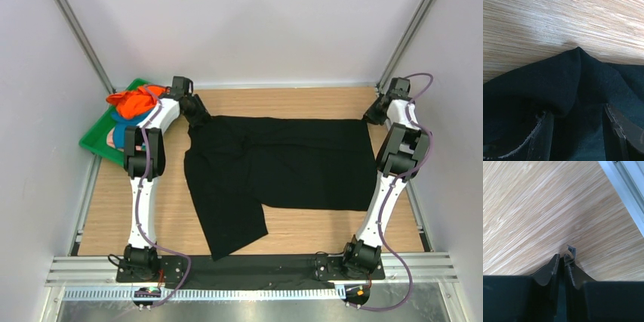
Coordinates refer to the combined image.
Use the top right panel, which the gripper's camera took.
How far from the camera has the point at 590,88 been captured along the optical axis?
0.161 m

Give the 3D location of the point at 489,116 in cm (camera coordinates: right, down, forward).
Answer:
(-4.4, 2.2, 13.5)

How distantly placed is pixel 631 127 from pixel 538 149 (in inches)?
1.61

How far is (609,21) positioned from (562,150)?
0.106 metres

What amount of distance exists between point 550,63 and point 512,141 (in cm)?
6.4

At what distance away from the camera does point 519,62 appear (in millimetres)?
128

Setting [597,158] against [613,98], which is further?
[597,158]

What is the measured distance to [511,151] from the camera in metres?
0.067

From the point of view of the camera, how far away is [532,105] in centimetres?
14.3

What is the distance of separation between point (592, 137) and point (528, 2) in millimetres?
118

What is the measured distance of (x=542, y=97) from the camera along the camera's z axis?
0.455 ft

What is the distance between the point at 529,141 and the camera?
0.269 feet

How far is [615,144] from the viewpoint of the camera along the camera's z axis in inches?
3.63

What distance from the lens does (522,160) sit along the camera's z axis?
0.219 feet

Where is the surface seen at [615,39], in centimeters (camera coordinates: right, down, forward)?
(3.7, -2.9, 15.3)

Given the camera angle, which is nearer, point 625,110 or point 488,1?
point 488,1

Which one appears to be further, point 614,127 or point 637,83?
point 637,83

